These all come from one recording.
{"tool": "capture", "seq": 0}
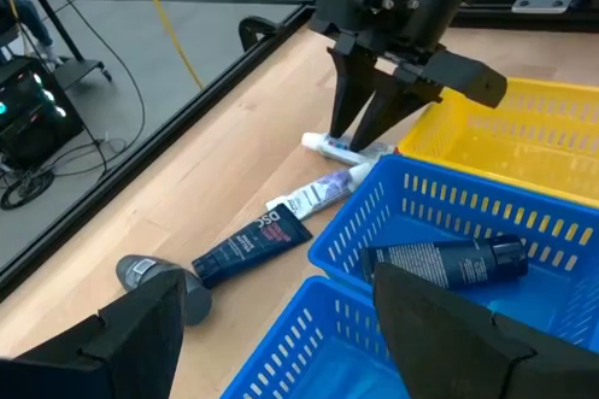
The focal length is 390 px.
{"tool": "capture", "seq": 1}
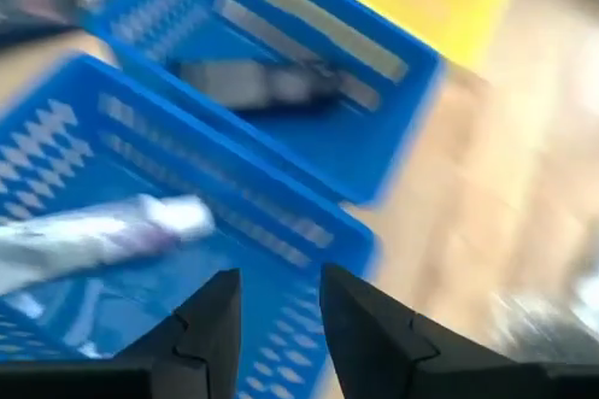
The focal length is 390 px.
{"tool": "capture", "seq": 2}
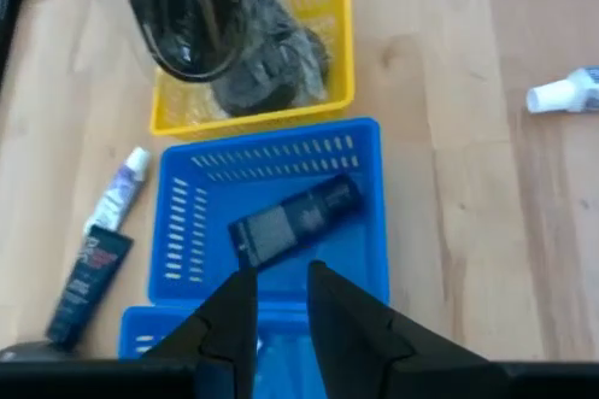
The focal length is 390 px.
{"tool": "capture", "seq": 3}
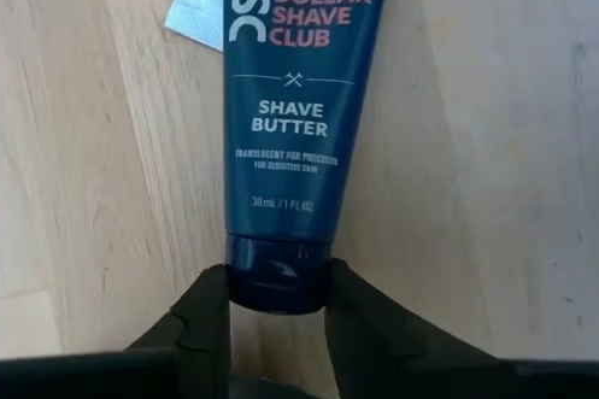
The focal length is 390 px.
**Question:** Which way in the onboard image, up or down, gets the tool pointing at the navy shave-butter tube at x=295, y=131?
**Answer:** up

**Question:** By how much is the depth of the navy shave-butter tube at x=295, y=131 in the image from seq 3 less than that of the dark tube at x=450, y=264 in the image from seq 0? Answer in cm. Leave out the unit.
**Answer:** 17.9

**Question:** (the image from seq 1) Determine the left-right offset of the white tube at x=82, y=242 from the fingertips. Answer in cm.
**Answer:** left by 7.8

